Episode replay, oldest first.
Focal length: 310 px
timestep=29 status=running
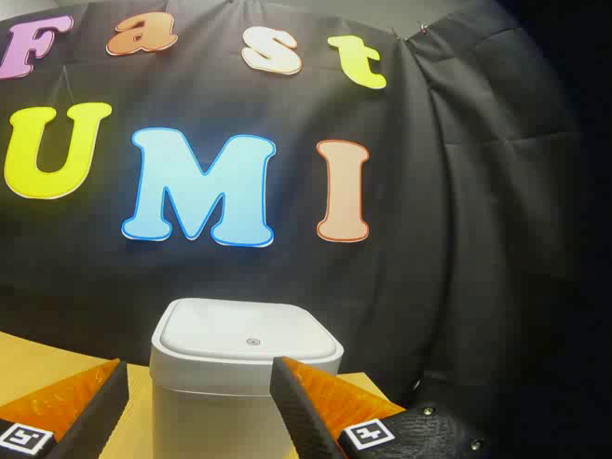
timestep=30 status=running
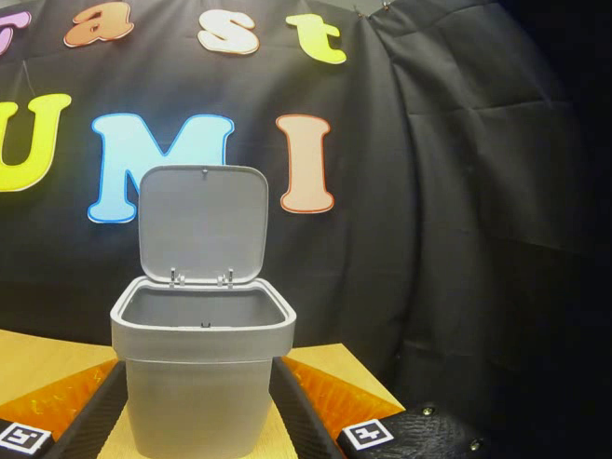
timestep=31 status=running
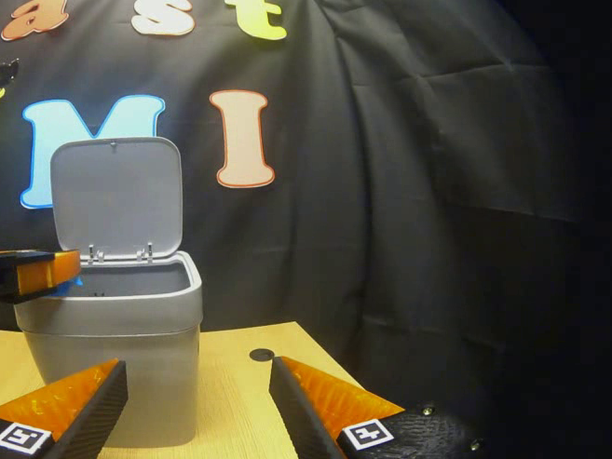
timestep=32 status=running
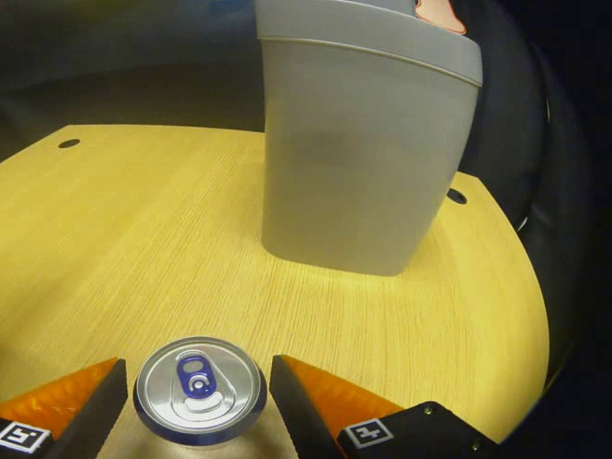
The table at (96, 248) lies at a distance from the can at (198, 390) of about 24.8 cm.
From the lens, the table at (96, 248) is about 26.5 cm away.
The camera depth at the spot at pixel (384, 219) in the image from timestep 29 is 82.6 cm.
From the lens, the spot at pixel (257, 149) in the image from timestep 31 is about 73.6 cm away.
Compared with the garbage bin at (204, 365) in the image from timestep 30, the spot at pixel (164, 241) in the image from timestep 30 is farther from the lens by 14.3 cm.
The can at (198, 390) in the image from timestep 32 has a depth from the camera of 11.0 cm.
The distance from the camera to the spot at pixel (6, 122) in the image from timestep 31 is 37.6 cm.
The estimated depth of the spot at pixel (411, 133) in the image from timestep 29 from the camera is 85.9 cm.
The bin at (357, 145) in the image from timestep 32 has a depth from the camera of 22.2 cm.
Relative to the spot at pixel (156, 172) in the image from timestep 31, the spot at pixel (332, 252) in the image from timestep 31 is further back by 49.2 cm.
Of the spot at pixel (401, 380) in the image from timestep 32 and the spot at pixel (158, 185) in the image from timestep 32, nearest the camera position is the spot at pixel (401, 380) in the image from timestep 32.
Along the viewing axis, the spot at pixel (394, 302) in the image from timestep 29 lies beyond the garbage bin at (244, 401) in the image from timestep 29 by 58.7 cm.
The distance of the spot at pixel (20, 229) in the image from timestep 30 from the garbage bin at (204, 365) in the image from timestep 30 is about 62.1 cm.
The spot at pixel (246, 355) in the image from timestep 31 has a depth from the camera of 55.5 cm.
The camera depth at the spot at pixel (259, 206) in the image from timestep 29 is 68.3 cm.
